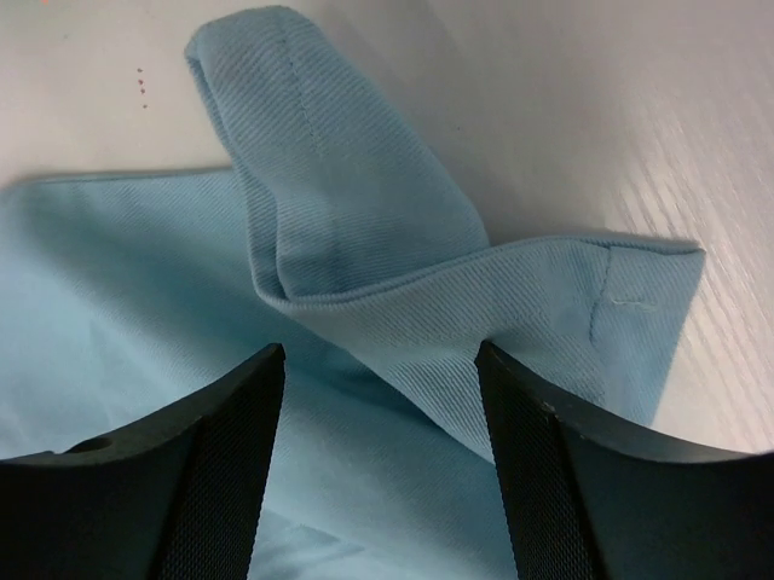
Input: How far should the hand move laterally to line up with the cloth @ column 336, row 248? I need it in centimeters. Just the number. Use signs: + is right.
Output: -1.2
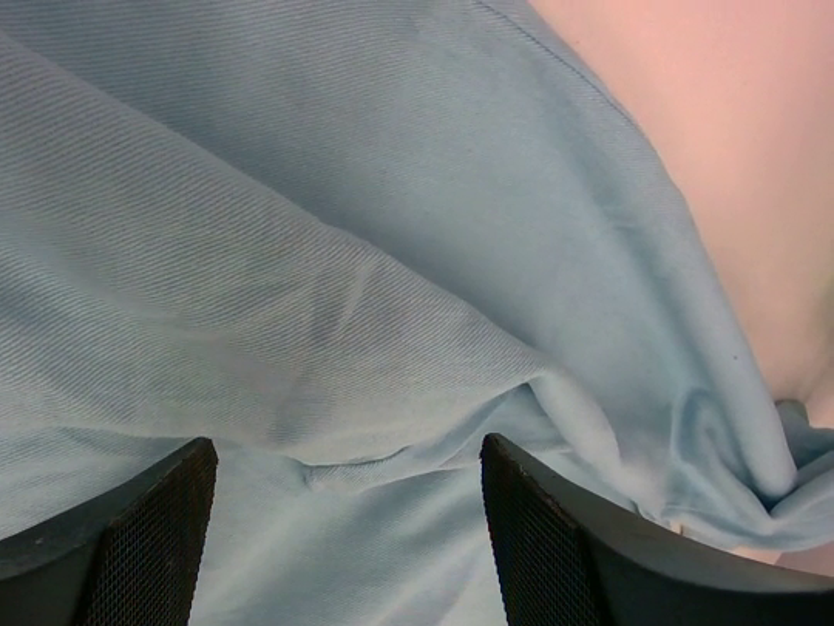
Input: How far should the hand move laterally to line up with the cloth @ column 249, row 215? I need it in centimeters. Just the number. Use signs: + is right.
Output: -2.7
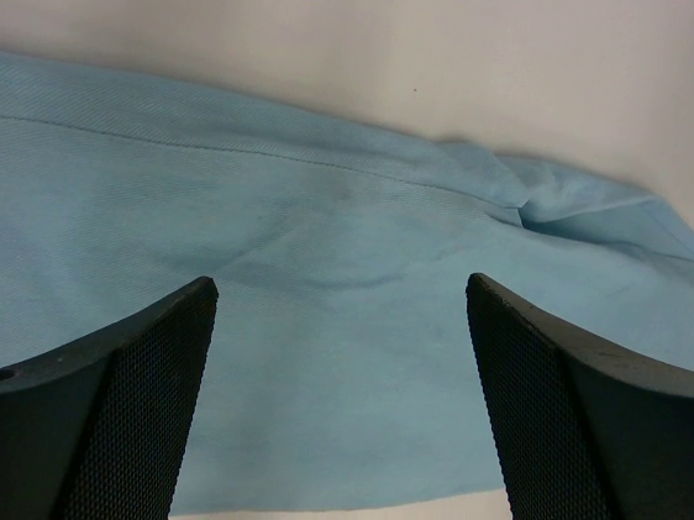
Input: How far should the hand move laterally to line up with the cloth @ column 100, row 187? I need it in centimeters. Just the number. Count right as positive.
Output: -11.1
